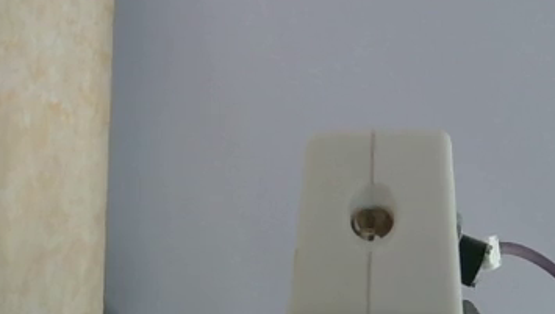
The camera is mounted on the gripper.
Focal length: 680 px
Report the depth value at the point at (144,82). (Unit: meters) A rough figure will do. Approximately 0.88 meters.
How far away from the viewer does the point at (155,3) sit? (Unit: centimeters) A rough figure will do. 88 centimeters.
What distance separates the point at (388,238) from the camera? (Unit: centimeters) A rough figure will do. Its depth is about 8 centimeters.
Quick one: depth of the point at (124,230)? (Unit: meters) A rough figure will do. The point at (124,230) sits about 0.89 meters away.
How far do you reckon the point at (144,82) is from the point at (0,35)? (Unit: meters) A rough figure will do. Close to 0.31 meters.
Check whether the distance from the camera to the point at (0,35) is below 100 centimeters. yep
